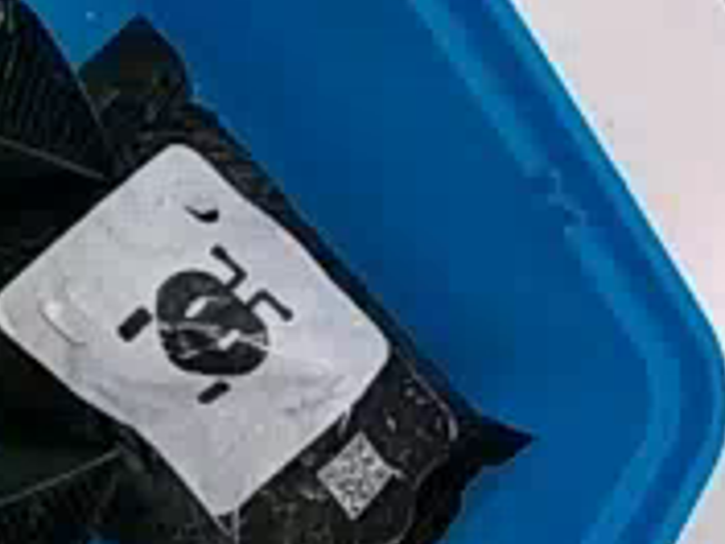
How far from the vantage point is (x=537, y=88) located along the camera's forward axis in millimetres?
184

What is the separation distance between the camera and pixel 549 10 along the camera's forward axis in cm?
30.1

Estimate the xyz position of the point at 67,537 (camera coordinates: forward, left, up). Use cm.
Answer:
(14.9, 4.9, -4.5)

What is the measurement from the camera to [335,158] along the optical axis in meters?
0.216

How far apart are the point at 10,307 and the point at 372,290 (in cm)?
9.9

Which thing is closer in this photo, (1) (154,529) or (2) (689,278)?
(1) (154,529)

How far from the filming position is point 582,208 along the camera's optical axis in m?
0.194

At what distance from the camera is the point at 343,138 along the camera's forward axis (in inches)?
8.31

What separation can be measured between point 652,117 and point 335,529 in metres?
0.207

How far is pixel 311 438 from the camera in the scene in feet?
0.614

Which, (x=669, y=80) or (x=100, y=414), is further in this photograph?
(x=669, y=80)

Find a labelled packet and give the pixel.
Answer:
(319, 513)

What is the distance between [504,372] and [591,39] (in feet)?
0.465

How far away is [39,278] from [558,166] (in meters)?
0.107

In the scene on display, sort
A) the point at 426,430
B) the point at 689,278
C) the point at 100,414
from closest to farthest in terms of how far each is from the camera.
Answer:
the point at 100,414, the point at 426,430, the point at 689,278

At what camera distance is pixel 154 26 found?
0.216 meters

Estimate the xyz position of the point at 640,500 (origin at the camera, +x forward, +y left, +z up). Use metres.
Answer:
(0.193, -0.062, -0.051)

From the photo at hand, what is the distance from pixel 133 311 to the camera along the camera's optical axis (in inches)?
6.79
